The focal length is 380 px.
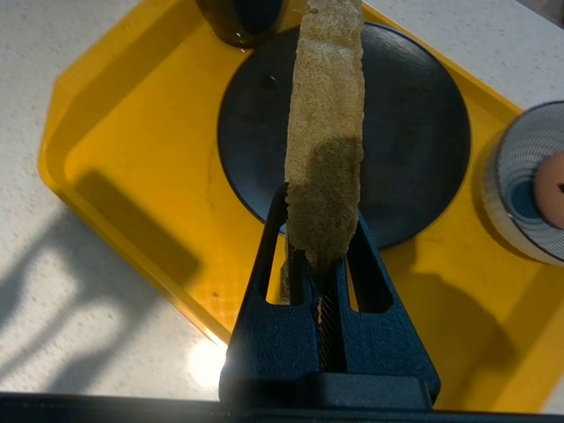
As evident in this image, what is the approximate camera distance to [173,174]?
0.312m

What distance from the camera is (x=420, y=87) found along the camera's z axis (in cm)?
31.3

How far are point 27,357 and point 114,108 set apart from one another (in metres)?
0.209

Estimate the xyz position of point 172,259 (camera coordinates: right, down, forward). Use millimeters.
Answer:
(-86, 38, 297)

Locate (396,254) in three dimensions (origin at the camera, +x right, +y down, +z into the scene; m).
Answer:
(0.091, 0.034, 0.302)

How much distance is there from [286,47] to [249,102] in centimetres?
5.7

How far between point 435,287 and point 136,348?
0.233m

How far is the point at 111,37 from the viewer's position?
310 millimetres

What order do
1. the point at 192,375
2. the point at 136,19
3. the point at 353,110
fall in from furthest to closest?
1. the point at 136,19
2. the point at 192,375
3. the point at 353,110

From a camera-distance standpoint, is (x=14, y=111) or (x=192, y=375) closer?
(x=192, y=375)

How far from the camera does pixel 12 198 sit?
309 millimetres

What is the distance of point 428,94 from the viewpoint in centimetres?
31.1

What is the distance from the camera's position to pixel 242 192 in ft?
0.970

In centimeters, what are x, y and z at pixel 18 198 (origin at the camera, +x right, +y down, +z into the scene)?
(-21.8, -1.0, 30.9)

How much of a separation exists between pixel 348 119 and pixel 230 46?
0.300 metres

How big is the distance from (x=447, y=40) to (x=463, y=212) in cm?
15.5

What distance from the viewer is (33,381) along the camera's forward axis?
27.7 centimetres

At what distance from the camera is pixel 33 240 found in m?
0.301

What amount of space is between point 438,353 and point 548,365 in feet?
0.225

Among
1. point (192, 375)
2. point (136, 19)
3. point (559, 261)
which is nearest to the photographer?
point (559, 261)

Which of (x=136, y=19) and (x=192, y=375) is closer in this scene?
(x=192, y=375)

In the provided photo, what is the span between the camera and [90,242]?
0.989 ft

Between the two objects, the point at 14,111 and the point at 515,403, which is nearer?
the point at 515,403
